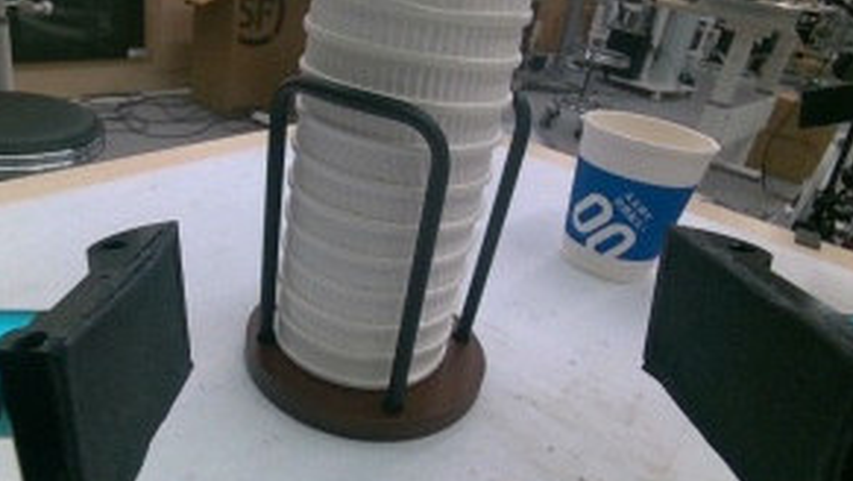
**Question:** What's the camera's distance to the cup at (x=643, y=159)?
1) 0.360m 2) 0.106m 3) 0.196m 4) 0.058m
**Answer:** 1

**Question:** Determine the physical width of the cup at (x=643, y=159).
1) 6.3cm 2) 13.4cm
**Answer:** 1

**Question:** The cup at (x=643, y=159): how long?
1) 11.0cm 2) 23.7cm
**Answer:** 1

